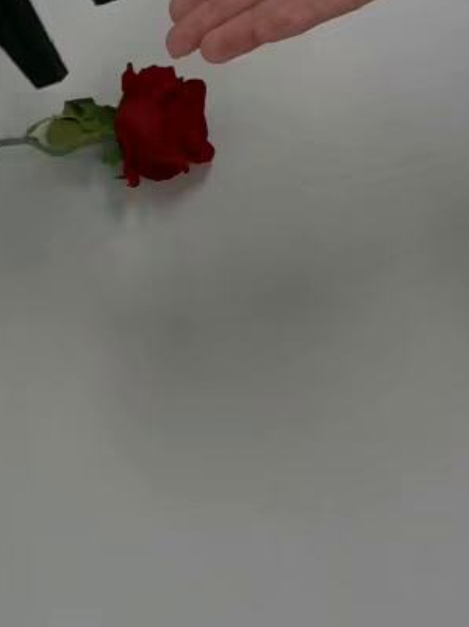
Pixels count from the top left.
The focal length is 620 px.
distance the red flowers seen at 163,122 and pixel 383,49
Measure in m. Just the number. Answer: 0.199
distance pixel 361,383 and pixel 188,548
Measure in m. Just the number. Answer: 0.143
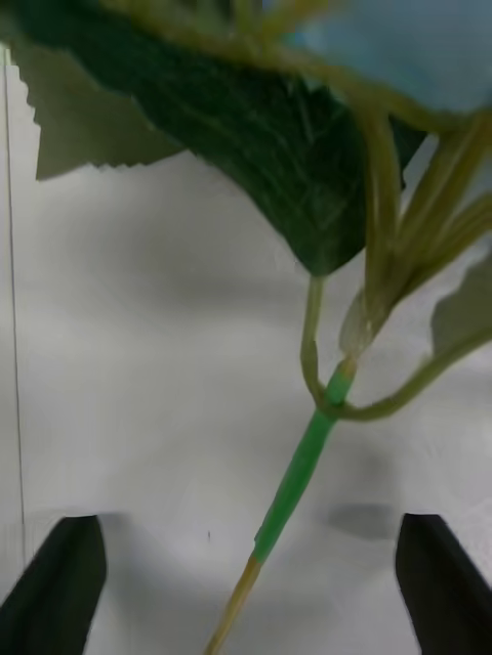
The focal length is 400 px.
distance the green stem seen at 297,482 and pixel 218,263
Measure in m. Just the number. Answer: 0.061
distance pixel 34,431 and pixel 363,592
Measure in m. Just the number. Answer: 0.099
